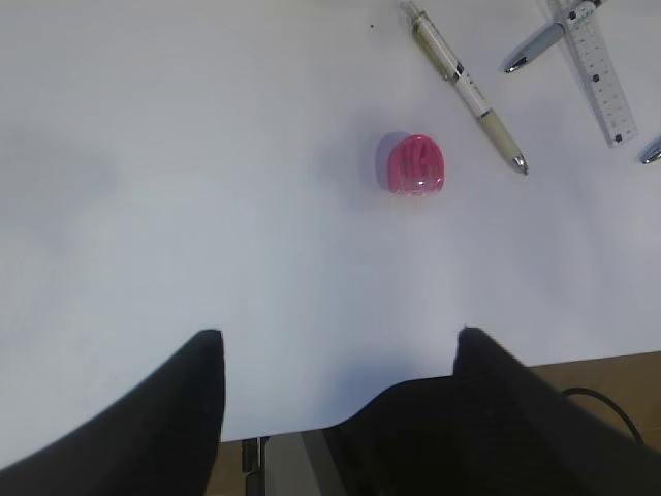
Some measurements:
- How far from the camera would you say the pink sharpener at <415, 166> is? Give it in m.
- 0.347 meters from the camera.
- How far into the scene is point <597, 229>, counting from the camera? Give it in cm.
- 39.2 centimeters from the camera.
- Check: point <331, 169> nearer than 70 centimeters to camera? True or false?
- True
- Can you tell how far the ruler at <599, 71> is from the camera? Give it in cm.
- Somewhere near 39.1 centimeters.
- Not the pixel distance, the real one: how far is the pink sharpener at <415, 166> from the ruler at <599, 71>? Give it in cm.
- approx 17.2 centimeters
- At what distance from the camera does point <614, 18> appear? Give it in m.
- It's roughly 0.400 meters from the lens.
